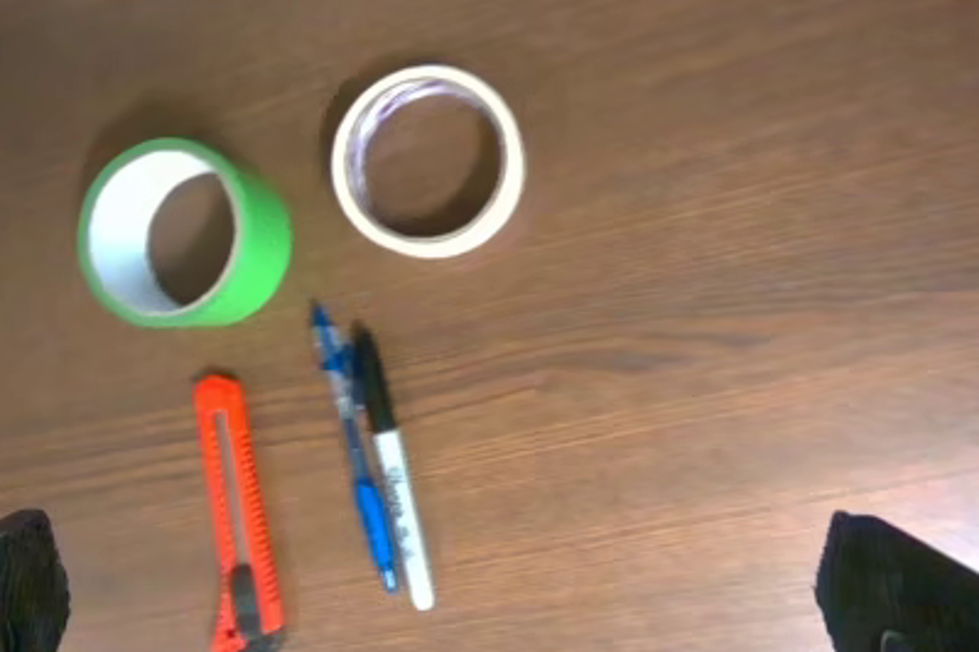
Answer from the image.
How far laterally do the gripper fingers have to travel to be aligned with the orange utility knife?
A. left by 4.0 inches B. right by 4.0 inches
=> A
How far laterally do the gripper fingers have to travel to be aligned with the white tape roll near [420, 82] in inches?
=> Left by 0.6 inches.
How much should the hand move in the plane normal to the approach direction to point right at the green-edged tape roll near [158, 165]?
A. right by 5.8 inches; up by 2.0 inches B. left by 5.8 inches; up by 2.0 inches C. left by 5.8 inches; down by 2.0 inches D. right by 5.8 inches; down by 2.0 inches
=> C
